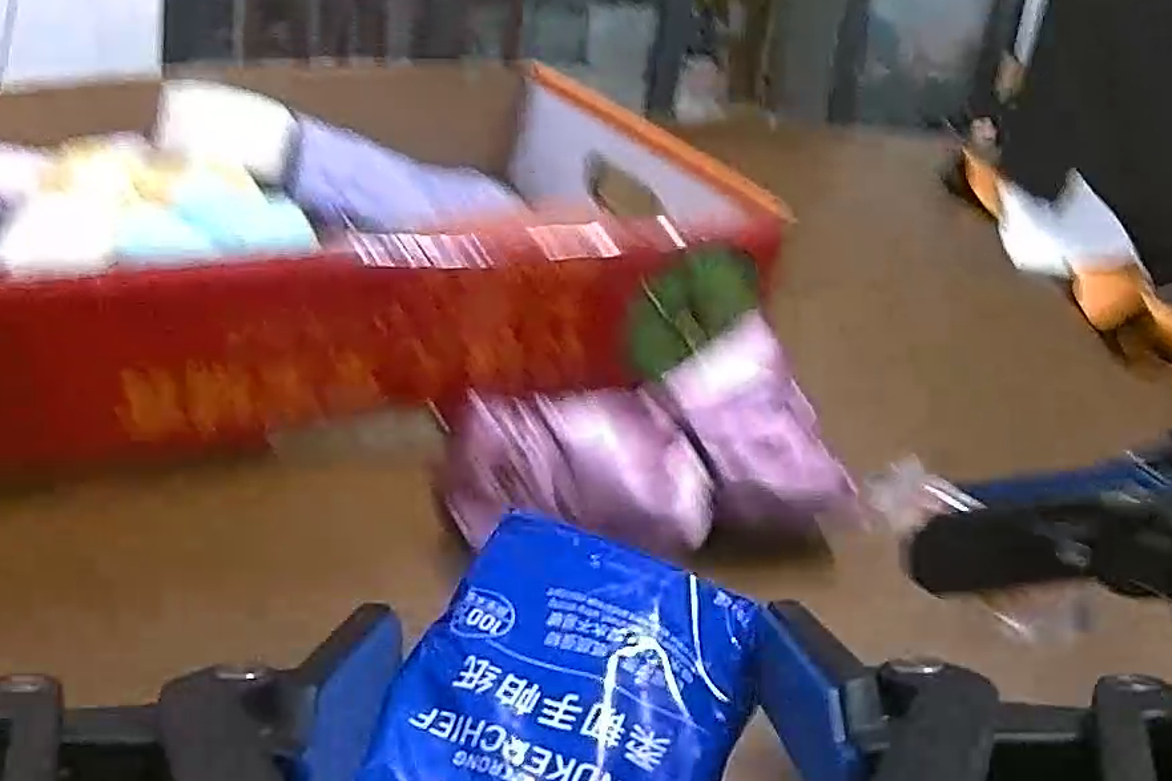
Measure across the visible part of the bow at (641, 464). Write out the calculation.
Actual span ~ 11.4 cm
Edge pixels: (453, 521), (816, 413)
Span in the image = sqrt((816 - 453)**2 + (521 - 413)**2) = 379 px
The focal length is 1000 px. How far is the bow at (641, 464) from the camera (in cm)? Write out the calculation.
Distance = focal length * actual span / span in the image = 1000 * 11.4 / 379 = 30.1 cm
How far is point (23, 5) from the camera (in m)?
1.556
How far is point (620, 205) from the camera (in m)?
0.461
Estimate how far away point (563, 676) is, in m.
0.136
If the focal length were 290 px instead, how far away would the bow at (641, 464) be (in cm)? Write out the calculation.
Distance = focal length * actual span / span in the image = 290 * 11.4 / 379 = 8.7 cm
